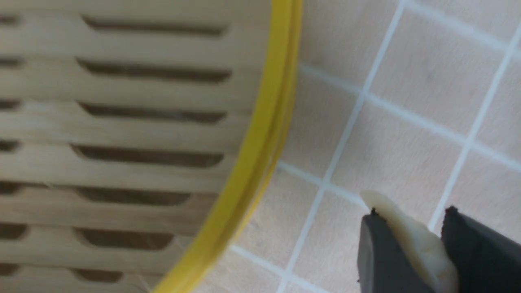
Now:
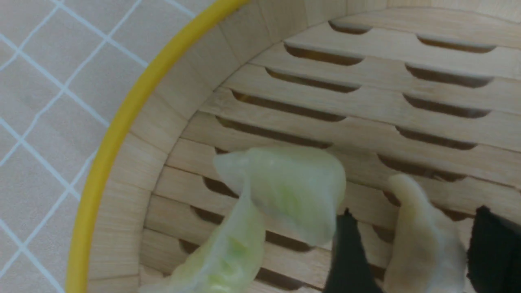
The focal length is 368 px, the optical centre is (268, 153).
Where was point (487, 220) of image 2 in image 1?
on the gripper
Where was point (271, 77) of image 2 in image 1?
out of view
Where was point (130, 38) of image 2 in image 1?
out of view
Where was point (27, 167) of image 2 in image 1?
out of view
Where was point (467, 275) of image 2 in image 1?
on the gripper
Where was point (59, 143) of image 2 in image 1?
out of view
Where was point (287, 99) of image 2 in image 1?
out of view
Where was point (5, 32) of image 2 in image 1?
out of view
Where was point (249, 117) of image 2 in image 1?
out of view
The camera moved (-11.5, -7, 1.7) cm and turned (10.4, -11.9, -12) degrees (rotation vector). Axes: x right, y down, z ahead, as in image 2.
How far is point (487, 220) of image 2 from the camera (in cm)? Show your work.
In image 1: it moves with the camera, so can't triangulate
Depth by eye ≈ 10.0 cm
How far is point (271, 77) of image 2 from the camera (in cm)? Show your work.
In image 1: out of view, so can't triangulate
Depth by eye ≈ 17.3 cm
